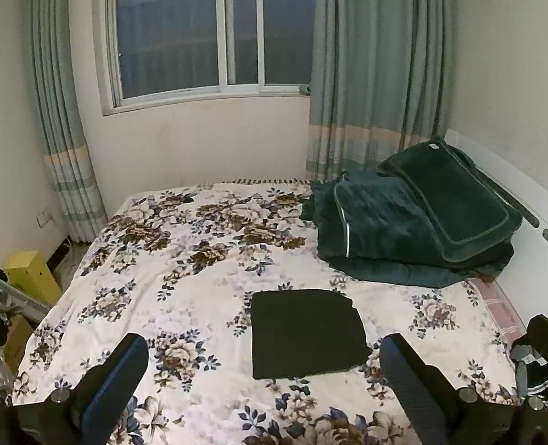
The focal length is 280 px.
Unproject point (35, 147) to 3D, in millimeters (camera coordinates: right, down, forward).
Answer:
(-1659, -586, 1404)

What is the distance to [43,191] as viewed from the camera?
1.535 m

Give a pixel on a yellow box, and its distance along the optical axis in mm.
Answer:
(30, 273), 1111 mm

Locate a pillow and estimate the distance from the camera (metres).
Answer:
(411, 221), 0.938 metres

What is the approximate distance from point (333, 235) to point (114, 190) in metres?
1.507

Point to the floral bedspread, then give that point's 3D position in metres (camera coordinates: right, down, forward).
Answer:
[191, 262], at (-0.304, 0.145, 0.997)

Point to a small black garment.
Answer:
[306,333]

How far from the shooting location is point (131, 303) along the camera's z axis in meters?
0.809

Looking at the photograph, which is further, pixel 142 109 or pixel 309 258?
pixel 142 109

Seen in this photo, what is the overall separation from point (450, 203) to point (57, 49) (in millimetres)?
2229

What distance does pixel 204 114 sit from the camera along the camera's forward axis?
1.512 metres

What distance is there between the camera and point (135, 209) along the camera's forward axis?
1.343m

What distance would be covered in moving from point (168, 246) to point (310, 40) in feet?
4.519

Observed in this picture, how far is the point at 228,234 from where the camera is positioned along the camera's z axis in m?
1.147

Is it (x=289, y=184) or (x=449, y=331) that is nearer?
(x=449, y=331)

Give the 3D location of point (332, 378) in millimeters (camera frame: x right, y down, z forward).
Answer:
(157, 396, 632)

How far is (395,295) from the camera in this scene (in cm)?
89.0

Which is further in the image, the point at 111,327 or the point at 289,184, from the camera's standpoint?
the point at 289,184

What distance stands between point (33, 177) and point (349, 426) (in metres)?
2.238

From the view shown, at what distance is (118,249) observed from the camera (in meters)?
1.060

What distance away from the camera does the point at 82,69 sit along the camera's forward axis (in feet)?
4.233
